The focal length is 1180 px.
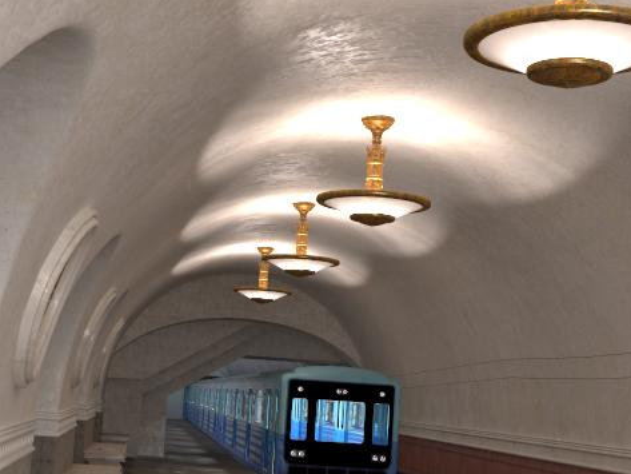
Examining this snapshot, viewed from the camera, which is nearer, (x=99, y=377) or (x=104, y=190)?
(x=104, y=190)

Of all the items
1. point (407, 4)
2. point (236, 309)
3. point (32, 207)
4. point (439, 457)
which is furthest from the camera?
point (236, 309)

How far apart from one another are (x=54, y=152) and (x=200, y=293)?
19157mm

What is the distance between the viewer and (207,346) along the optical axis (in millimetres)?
25656

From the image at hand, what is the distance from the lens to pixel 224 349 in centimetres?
2607

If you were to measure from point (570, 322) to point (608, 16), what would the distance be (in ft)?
25.5

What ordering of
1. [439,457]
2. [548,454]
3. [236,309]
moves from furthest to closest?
[236,309]
[439,457]
[548,454]

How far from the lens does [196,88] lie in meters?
7.36

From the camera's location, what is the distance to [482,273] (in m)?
14.4

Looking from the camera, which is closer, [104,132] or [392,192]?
[104,132]

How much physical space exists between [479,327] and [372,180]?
5.90 m

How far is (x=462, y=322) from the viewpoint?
16474mm

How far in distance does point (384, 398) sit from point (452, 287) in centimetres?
560

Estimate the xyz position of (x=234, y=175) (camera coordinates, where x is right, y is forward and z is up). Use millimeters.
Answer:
(-841, 12197, 629)

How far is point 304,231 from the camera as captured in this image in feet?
49.9

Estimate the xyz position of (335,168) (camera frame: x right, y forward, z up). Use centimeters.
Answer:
(21, 1292, 73)

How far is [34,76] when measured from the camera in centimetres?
501

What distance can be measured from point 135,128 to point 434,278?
982 centimetres

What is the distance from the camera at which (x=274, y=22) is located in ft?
22.5

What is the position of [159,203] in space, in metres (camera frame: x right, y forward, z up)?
(-1.45, 10.97, 0.31)

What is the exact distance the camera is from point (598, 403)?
12398mm

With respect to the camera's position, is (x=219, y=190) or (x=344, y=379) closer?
(x=219, y=190)

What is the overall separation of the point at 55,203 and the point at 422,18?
283 cm
